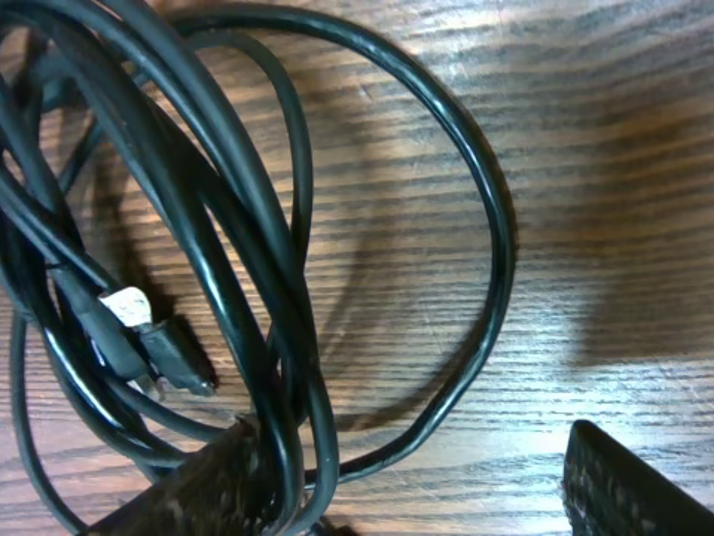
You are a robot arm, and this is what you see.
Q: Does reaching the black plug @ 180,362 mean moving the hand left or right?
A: left
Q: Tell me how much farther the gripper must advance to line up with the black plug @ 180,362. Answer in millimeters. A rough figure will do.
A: 38 mm
